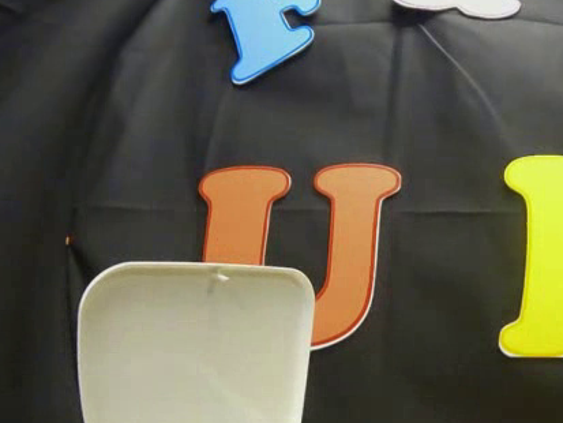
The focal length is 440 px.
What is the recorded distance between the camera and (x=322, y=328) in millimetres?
561

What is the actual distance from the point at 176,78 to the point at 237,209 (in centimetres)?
31.9

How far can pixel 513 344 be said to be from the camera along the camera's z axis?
0.467m

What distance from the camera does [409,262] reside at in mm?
544

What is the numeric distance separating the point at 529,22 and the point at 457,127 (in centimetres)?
26.3

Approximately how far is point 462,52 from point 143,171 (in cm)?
54.4

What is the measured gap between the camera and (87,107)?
0.750 m

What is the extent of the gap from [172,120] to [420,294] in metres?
0.515

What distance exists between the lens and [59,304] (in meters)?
0.671

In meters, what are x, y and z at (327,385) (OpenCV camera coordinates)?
(0.052, 0.263, 0.543)

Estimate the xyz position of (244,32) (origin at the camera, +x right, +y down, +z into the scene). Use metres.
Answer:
(-0.092, -0.364, 0.733)

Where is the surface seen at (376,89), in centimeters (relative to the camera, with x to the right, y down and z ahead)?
(12.9, -21.0, 62.4)

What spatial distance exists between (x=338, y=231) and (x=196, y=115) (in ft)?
1.102

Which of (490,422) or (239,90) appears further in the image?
(239,90)

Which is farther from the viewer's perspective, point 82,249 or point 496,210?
point 82,249

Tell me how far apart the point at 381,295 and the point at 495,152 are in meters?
0.272

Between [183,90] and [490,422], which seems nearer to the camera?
[490,422]

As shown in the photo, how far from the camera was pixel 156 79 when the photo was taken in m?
0.762

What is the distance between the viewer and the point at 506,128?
54.0 cm

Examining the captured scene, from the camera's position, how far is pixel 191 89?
0.733 m

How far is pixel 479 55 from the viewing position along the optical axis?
0.584 m
